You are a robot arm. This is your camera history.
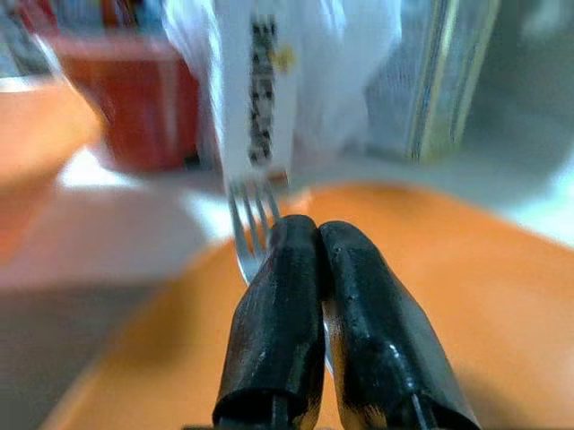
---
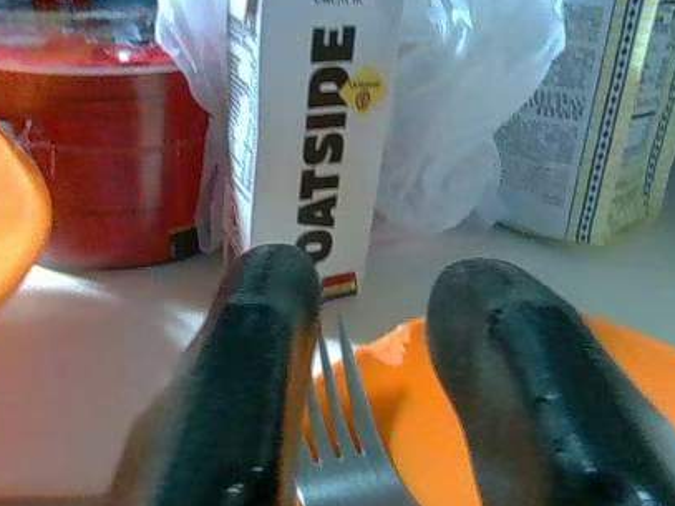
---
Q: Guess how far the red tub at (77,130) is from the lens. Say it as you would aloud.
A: twenty-three centimetres
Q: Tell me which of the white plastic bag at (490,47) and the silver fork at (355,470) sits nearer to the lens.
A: the silver fork
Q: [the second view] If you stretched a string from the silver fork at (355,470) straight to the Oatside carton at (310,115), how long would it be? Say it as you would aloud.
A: ten centimetres
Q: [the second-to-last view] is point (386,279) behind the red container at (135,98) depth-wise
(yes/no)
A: no
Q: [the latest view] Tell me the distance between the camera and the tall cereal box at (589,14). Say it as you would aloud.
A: twenty-five centimetres
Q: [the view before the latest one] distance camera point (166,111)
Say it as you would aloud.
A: twenty-four centimetres
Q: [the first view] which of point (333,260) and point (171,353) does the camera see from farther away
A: point (171,353)
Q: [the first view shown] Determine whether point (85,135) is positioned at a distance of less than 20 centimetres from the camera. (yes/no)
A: yes
